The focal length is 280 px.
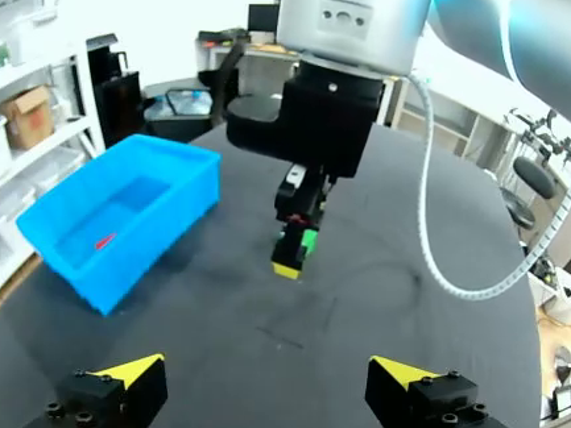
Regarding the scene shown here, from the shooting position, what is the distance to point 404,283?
0.304m

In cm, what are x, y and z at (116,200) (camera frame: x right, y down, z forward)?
(-24.5, -2.8, 35.6)

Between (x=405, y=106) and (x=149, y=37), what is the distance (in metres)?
2.308

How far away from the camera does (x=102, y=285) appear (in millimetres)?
210

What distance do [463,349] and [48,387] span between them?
1.426 ft

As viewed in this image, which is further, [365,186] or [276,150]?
[365,186]

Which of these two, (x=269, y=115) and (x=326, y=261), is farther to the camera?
(x=326, y=261)

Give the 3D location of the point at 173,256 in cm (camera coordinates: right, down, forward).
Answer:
(-12.6, 4.5, 29.4)

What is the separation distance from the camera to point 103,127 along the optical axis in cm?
128.8

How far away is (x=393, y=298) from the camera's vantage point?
0.286m

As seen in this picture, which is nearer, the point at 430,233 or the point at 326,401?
the point at 326,401

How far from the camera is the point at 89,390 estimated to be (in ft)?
0.168

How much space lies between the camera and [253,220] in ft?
1.166

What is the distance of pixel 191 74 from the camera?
2.311m

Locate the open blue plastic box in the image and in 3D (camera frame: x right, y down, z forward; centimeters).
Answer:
(162, 217), at (-12.8, 0.1, 27.4)

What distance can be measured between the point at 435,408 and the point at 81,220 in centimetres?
42.2

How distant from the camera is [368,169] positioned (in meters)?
0.508

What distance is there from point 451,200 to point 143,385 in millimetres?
558
